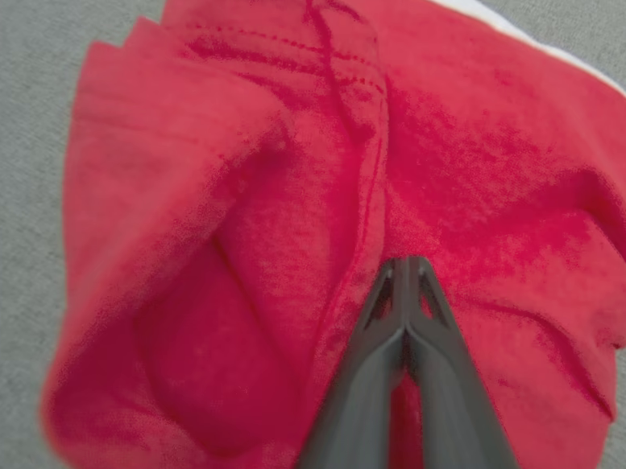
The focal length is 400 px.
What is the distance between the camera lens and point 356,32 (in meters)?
0.114

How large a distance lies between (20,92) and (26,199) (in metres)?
0.058

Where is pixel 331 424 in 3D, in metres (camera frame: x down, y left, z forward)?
(0.029, -0.003, 0.061)

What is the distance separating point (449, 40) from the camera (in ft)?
0.362

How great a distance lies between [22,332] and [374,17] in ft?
0.474

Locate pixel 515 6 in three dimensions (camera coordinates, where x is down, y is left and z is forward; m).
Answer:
(-0.123, -0.107, 0.196)

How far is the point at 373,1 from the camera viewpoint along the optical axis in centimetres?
12.1

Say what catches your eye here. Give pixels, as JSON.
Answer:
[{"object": "garment", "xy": [479, 150]}]

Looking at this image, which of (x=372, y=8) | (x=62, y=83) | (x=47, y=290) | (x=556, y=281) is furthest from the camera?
(x=62, y=83)

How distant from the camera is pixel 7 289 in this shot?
14.6cm

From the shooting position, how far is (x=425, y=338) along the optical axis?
0.241ft

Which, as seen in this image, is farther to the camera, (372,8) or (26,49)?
(26,49)

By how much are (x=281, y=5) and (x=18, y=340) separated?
0.129m

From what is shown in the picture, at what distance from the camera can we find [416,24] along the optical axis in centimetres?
11.5

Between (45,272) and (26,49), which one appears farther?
(26,49)

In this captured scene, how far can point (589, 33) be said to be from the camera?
18.2 centimetres

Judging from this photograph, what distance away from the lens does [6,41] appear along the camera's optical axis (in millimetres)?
207
